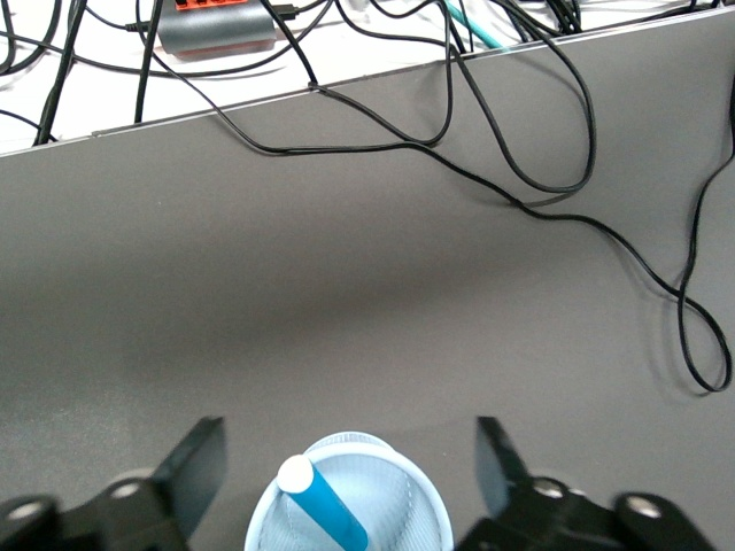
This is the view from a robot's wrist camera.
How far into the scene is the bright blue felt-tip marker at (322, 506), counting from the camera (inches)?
6.8
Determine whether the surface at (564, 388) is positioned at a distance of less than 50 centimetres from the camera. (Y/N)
Y
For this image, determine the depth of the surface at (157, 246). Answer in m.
0.377
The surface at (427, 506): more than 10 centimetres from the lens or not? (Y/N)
Y
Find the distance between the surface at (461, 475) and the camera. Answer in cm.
35.6
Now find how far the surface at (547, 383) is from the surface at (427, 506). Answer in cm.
19.9
